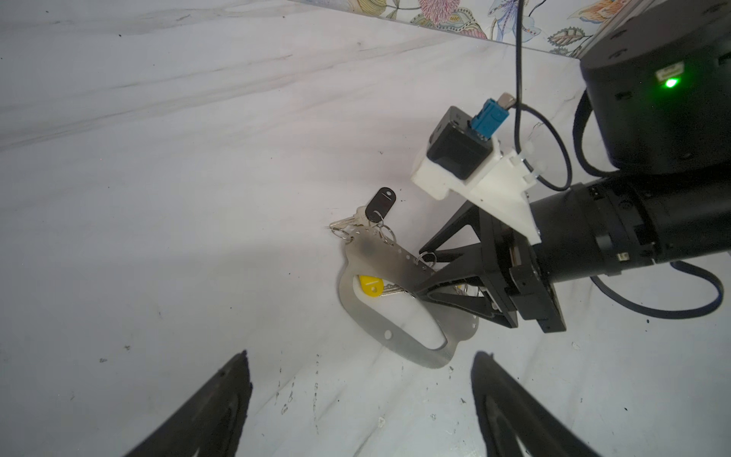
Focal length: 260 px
Input: Hey, if I nudge the gripper 32 cm forward, are the fingertips going to end up short of the yellow tag at (371, 284)?
Output: no
Input: Is the black tag off the gripper's direction of travel by a distance greater than 1.7 cm?
Output: yes
Input: How far should the black tag at (382, 202) move left/right, up/down and forward/back, in the camera's frame, to reach where the yellow tag at (371, 284) is? Use centimetres. Count right and down and forward as positive.
Output: [-1.3, +7.6, -4.3]
